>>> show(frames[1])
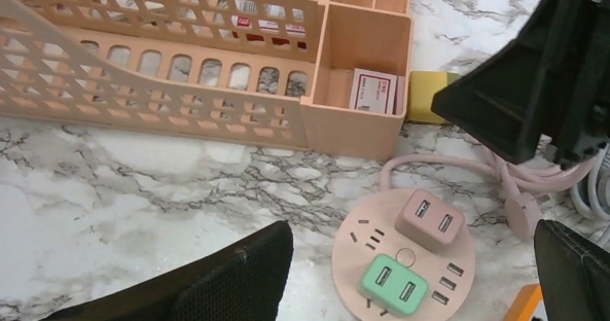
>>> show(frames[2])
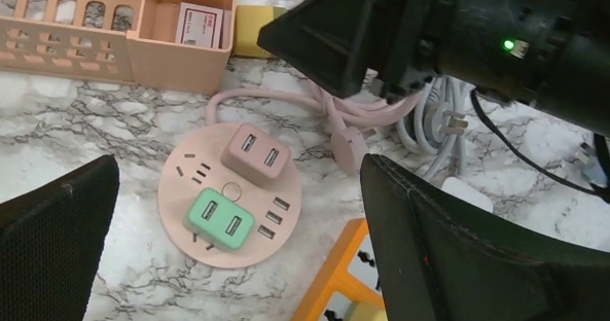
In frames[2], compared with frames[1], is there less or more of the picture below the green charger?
more
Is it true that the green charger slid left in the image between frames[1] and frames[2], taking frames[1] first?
yes
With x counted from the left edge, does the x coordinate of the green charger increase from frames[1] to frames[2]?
no
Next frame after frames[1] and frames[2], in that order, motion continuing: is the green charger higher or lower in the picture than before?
higher
